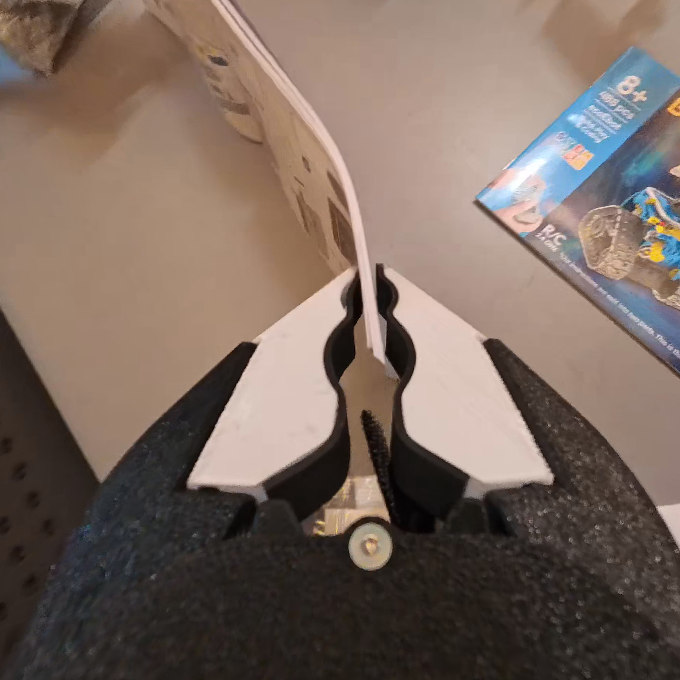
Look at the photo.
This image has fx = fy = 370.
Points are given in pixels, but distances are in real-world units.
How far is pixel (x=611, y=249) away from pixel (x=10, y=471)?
397 millimetres.
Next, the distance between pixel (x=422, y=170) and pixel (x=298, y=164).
100 millimetres.
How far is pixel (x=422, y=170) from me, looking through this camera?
226 millimetres.
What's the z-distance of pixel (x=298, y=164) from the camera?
164 millimetres.
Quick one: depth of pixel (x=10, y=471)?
276 millimetres.
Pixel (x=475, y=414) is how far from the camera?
75 millimetres.
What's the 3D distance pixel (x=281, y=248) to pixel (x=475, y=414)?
204 millimetres.
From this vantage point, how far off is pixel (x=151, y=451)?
75 millimetres.
